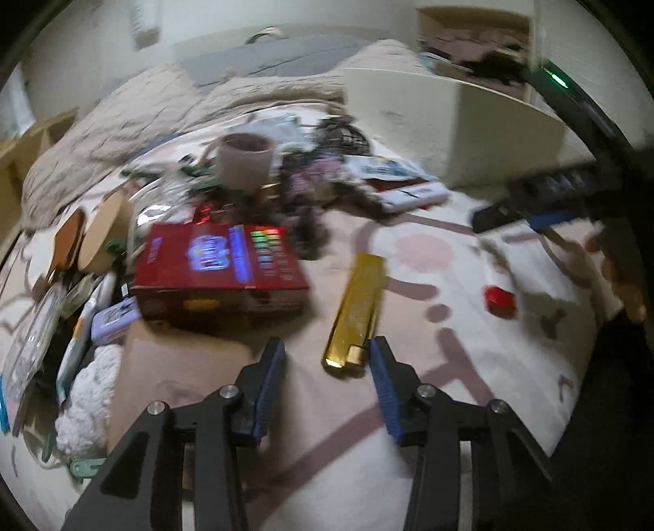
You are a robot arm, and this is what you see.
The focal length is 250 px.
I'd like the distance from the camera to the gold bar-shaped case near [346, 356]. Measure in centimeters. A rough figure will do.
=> 11 centimeters
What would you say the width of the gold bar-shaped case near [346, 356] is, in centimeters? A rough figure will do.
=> 2 centimeters
